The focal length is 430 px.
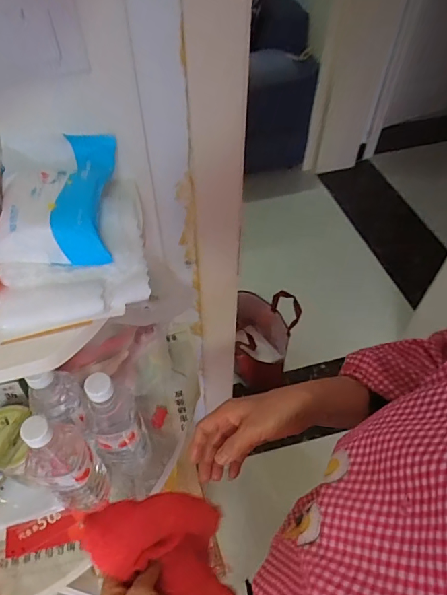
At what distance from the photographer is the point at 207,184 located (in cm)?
57.8

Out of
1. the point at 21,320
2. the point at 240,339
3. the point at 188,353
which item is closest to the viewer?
the point at 21,320

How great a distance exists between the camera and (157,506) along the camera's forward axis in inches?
16.88

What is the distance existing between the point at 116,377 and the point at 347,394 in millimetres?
339

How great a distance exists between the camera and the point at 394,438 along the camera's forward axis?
0.276 m

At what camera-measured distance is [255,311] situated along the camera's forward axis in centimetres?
163.0

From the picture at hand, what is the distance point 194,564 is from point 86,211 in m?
0.371

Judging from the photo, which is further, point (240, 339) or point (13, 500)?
point (240, 339)

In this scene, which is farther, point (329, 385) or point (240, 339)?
point (240, 339)

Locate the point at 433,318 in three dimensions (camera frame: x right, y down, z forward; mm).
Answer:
(787, 83, 1687)

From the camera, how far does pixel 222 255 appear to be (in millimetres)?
697

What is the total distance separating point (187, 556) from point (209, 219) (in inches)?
17.12

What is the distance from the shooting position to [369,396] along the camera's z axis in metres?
0.441

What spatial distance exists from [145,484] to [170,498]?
0.576 ft

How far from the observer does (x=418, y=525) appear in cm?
22.2

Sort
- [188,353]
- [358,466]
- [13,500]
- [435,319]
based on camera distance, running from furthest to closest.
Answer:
[435,319] > [188,353] > [13,500] > [358,466]

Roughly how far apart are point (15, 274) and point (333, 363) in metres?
1.591

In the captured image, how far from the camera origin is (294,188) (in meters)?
2.725

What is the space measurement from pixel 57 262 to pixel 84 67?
188mm

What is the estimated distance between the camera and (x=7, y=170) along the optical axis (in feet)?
1.383

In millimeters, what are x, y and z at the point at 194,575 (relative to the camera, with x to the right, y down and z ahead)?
(-29, 286, 418)

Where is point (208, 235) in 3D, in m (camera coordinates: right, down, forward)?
(-0.025, -0.093, 0.659)

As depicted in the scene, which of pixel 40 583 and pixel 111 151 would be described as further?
pixel 40 583
